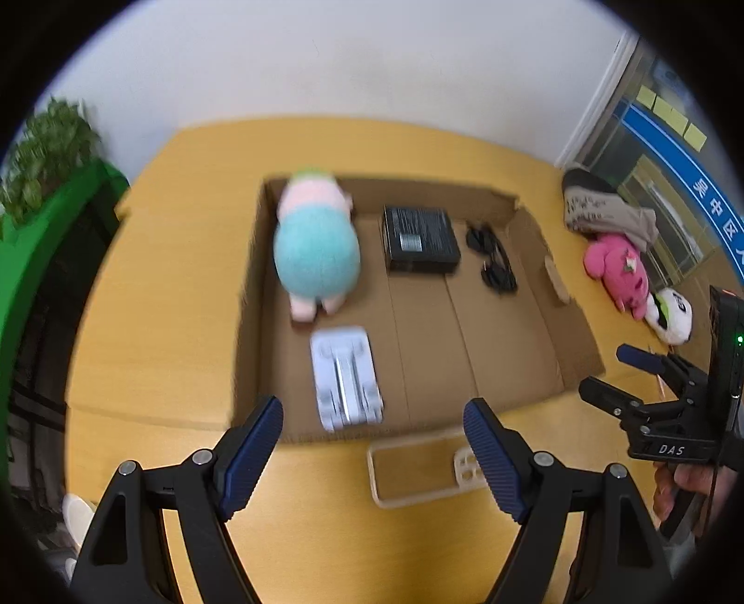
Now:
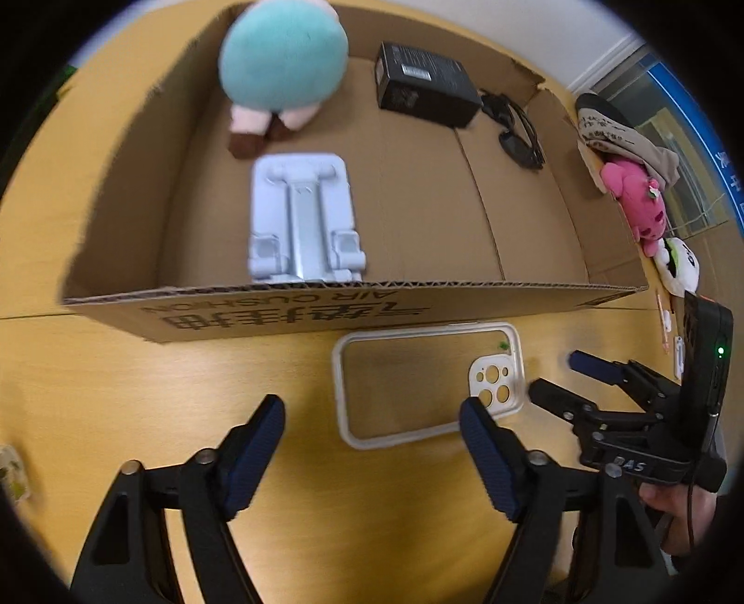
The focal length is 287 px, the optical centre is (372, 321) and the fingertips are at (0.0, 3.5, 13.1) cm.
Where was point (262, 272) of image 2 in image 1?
[325, 413]
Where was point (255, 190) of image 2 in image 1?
[315, 361]
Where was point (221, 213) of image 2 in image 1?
[294, 373]
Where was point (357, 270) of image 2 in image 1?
[378, 409]
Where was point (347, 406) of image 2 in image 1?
[376, 482]
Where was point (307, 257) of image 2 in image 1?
[350, 403]
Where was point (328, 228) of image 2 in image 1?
[360, 383]
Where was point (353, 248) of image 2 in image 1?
[375, 396]
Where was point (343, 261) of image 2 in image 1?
[370, 404]
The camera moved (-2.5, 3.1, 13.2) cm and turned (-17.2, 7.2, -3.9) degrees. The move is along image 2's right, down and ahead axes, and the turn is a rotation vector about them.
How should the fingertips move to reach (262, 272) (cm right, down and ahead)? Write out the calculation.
Match in image 1: (325, 413)
Lens distortion: too large to triangulate
Depth by eye ≈ 14.6 cm
Right of the camera ≈ -5.9 cm
Down from the camera ≈ -2.6 cm
Offset = (right, down, depth) - fingertips = (-5.9, -2.6, 14.6) - (0.0, 3.5, 13.1) = (-5.9, -6.1, 1.5) cm
Is that point where the fingertips would close? no
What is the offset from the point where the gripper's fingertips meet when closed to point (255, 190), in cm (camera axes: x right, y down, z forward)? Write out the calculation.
Match in image 1: (315, 361)
Lens distortion: too large to triangulate
Depth by eye ≈ 15.7 cm
Right of the camera ≈ -7.4 cm
Down from the camera ≈ -8.3 cm
Offset = (right, down, depth) - fingertips = (-7.4, -8.3, 15.7) - (0.0, 3.5, 13.1) = (-7.4, -11.8, 2.6) cm
Is that point where the fingertips would close? no
